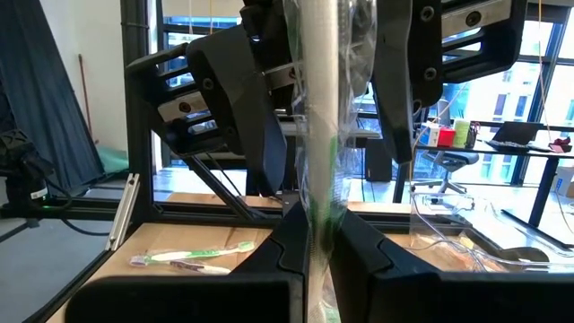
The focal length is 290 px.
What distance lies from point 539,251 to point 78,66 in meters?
3.924

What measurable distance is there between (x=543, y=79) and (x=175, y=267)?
4.697 metres

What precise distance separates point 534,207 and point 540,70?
1.886 metres

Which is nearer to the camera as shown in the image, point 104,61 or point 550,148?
point 550,148

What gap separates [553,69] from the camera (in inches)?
140.89

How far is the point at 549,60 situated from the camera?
11.664 feet

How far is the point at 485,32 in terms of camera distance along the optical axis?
0.141m

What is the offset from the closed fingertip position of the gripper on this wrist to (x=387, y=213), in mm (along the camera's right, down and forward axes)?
(220, 109, 595)

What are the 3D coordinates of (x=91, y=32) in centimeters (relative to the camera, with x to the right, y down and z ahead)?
(-210.3, -133.8, 299.9)

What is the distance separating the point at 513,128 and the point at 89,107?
13.623 ft

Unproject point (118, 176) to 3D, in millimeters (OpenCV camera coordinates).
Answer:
(-1866, 162, 3098)

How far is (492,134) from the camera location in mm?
2549

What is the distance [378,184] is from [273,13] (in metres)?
3.611

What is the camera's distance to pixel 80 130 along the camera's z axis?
2.725m

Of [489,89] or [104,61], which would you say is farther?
[489,89]

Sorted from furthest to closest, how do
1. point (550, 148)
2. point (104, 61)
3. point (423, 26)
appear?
point (104, 61), point (550, 148), point (423, 26)

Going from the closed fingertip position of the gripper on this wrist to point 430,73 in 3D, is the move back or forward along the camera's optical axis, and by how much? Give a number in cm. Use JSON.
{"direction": "forward", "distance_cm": 2.4}

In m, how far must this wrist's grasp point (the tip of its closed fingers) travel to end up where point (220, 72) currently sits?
0.068

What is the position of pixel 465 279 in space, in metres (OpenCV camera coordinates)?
(0.021, 0.014, 0.034)

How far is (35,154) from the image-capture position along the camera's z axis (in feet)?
1.940

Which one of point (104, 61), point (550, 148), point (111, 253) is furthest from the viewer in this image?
point (104, 61)

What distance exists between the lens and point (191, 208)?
2.139ft

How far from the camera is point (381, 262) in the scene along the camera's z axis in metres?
0.061

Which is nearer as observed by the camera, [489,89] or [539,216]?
[539,216]

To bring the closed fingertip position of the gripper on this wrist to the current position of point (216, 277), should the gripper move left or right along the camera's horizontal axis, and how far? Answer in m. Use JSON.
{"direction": "left", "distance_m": 0.020}

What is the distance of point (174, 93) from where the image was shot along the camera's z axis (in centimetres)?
15.5

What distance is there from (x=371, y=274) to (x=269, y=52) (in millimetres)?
119
